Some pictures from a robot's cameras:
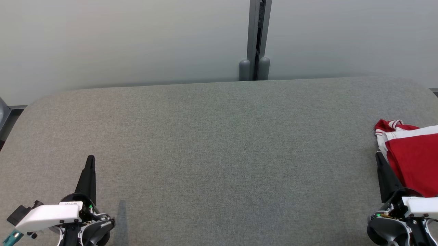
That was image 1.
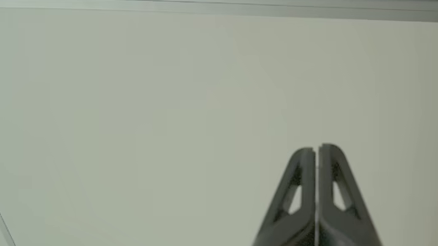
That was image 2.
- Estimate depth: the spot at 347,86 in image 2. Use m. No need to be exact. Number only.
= 0.59
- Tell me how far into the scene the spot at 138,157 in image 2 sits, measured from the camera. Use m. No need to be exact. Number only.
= 0.76
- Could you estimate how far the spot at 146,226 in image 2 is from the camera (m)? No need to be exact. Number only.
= 0.86
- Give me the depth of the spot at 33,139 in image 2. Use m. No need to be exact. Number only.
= 0.78
